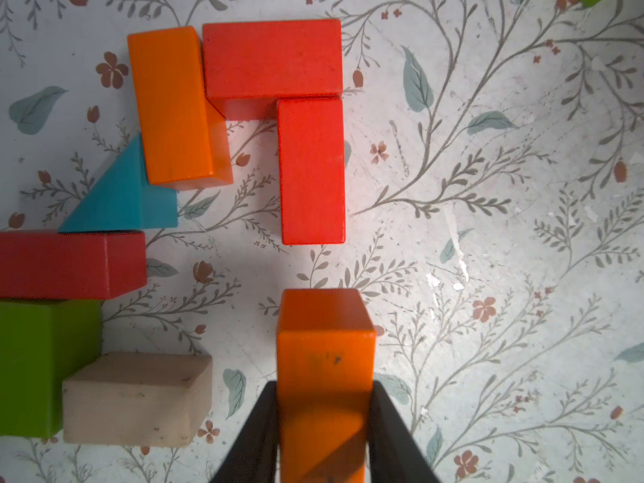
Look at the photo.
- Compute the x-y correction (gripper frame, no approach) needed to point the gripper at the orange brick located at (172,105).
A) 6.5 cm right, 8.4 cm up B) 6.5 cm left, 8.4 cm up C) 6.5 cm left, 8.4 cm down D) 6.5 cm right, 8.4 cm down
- B) 6.5 cm left, 8.4 cm up
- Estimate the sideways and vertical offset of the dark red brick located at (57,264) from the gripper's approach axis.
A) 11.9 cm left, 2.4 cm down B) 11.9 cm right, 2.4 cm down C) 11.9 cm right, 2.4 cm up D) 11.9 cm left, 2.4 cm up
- D) 11.9 cm left, 2.4 cm up
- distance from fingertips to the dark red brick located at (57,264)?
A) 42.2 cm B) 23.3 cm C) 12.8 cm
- C) 12.8 cm
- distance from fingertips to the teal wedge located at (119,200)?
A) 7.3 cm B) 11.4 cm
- B) 11.4 cm
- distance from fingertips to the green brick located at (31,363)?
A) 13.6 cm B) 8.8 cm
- A) 13.6 cm
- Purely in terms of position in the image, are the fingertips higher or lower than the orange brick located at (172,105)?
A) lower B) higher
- A) lower
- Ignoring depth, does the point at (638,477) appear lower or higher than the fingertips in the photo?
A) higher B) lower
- B) lower
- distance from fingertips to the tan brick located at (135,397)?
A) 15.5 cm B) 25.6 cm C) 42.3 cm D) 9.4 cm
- D) 9.4 cm
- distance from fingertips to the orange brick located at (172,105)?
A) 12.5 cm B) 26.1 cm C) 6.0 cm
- A) 12.5 cm
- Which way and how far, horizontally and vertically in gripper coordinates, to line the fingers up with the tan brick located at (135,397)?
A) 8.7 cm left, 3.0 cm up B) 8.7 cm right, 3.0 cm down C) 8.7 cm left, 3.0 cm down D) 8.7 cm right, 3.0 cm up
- C) 8.7 cm left, 3.0 cm down
